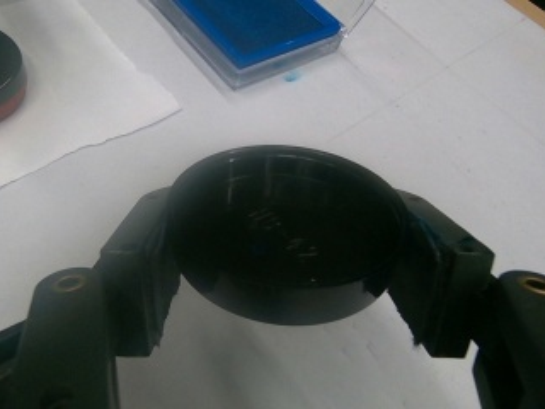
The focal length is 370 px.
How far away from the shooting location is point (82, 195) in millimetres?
146

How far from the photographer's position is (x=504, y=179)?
0.223 m

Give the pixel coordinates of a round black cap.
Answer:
[283,230]

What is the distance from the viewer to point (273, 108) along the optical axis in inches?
7.96

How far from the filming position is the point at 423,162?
0.212 meters

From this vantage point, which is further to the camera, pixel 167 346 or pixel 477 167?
pixel 477 167

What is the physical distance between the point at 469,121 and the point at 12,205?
0.836 feet

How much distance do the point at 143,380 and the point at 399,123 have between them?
0.190m

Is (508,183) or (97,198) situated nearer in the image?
(97,198)

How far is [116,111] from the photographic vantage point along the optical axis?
0.564 ft

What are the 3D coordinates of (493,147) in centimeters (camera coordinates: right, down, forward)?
(13.5, -3.5, 23.7)

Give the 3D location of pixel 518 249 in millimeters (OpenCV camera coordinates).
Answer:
(126, 23, 198)

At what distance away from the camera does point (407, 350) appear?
0.500 feet

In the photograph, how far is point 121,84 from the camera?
18.1 centimetres

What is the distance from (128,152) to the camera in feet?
0.533

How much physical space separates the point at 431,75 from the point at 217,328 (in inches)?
8.78

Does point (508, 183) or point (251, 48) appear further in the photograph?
point (508, 183)

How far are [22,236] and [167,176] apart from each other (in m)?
0.061
